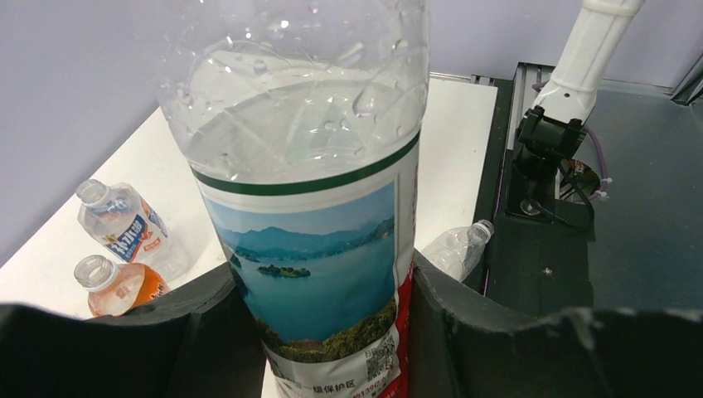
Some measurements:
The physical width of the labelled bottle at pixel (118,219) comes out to 6.9 centimetres.
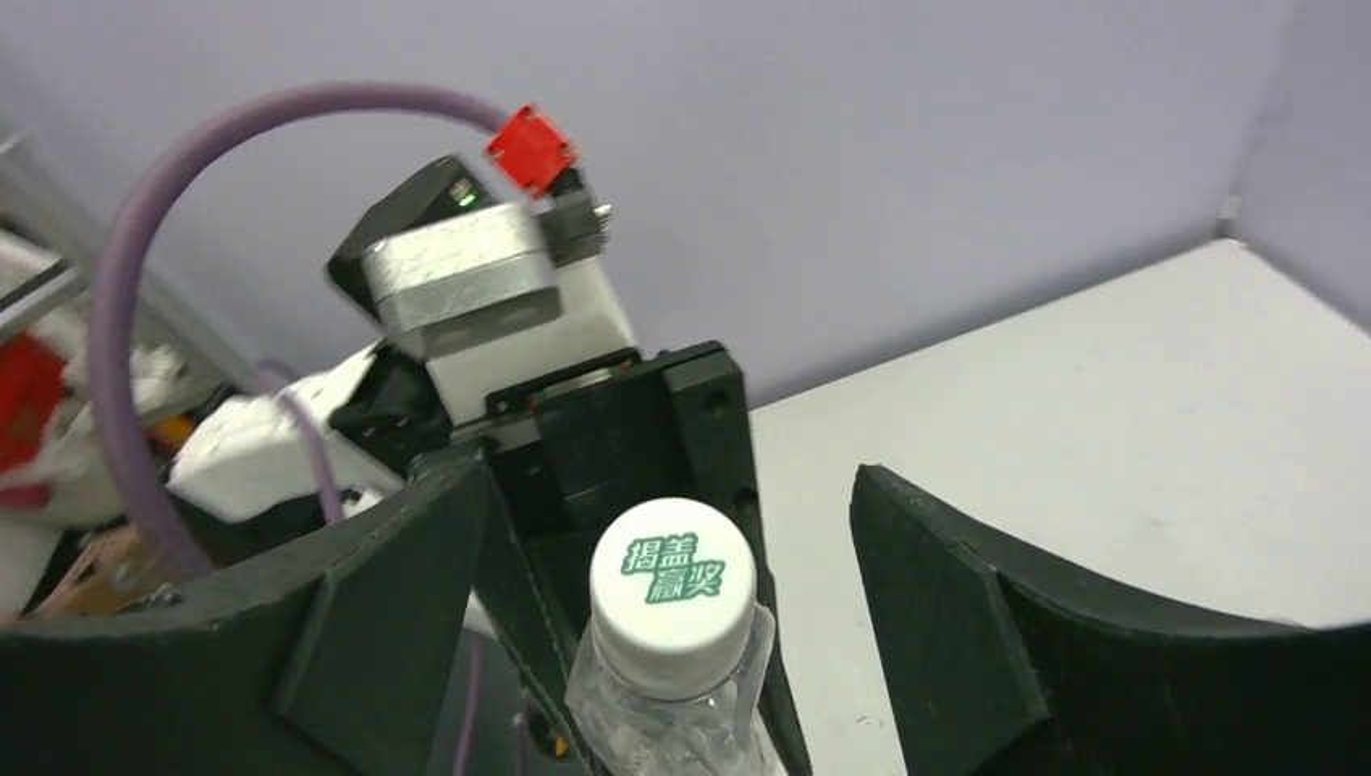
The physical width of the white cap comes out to 2.8 centimetres.
